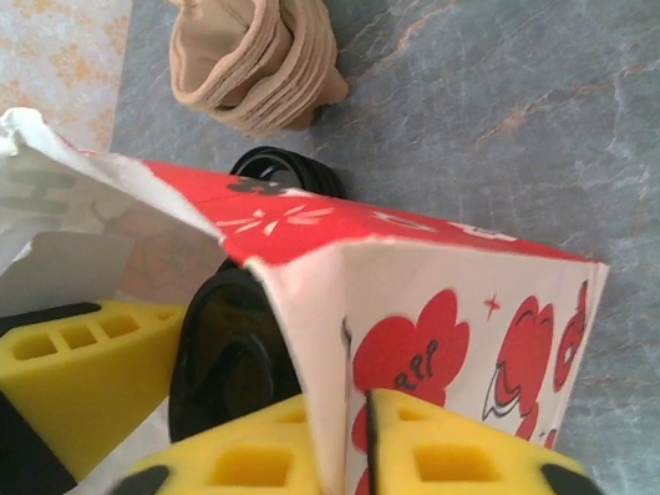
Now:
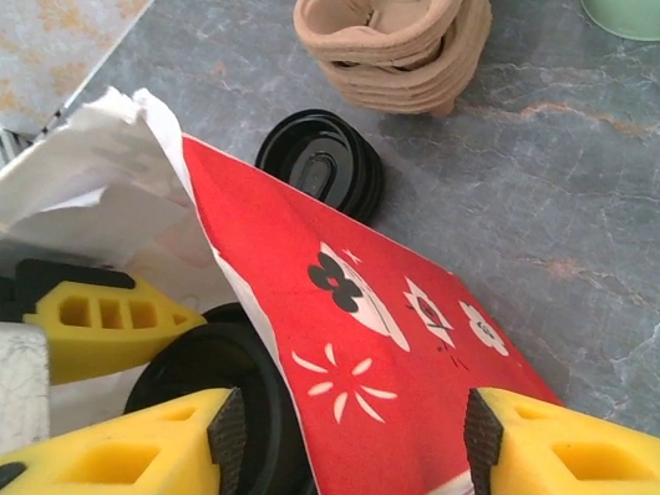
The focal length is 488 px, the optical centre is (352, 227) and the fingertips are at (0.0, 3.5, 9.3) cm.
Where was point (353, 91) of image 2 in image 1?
[256, 119]
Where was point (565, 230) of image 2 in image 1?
[492, 91]
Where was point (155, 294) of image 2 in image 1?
[126, 307]
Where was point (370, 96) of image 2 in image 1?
[271, 113]
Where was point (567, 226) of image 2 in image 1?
[490, 88]
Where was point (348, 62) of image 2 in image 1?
[229, 102]
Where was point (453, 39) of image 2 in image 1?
[296, 24]
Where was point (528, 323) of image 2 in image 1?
[521, 181]
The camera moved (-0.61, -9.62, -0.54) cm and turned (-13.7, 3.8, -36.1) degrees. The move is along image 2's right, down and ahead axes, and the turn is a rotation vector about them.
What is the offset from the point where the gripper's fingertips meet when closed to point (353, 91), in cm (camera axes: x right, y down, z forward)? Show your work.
Same point in image 1: (256, 119)
Lens distortion: small
Corrected for the turn = (256, 119) rotated by (13.7, -3.8, 36.1) degrees = (343, -59)
Disparity in y = -59 - 91 = -150 px
Pixels from centre = -59 - 227 = -286 px
Depth = (focal length * move down - pixels from centre * move ahead) / disparity = (488 * (-9.62) - (-286) * (-0.54)) / (-150) = (-4694.56 - 154.44) / (-150) = -4849 / (-150) = 32.3 cm
Right of the camera = (x - centre x) * depth / focal length = (353 - 352) * 32.3 / 488 = 0.1 cm
Down from the camera = (y - centre y) * depth / focal length = (91 - 227) * 32.3 / 488 = -9.0 cm
From the fingertips = (right, down, depth) - fingertips = (0.1, -9.0, 32.3) - (0.0, 3.5, 9.3) = (0.1, -12.5, 23.0) cm
Between the fingers? no
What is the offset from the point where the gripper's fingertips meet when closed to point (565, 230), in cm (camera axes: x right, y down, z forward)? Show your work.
Same point in image 1: (492, 91)
Lens distortion: small
Corrected for the turn = (492, 91) rotated by (13.7, -3.8, 36.1) degrees = (561, 76)
Disparity in y = 76 - 230 = -154 px
Pixels from centre = 76 - 227 = -151 px
Depth = (focal length * move down - pixels from centre * move ahead) / disparity = (488 * (-9.62) - (-151) * (-0.54)) / (-154) = (-4694.56 - 81.54) / (-154) = -4776.1 / (-154) = 31.0 cm
Right of the camera = (x - centre x) * depth / focal length = (565 - 352) * 31.0 / 488 = 13.5 cm
Down from the camera = (y - centre y) * depth / focal length = (230 - 227) * 31.0 / 488 = 0.2 cm
From the fingertips = (right, down, depth) - fingertips = (13.5, 0.2, 31.0) - (0.0, 3.5, 9.3) = (13.5, -3.3, 21.7) cm
Between the fingers? no
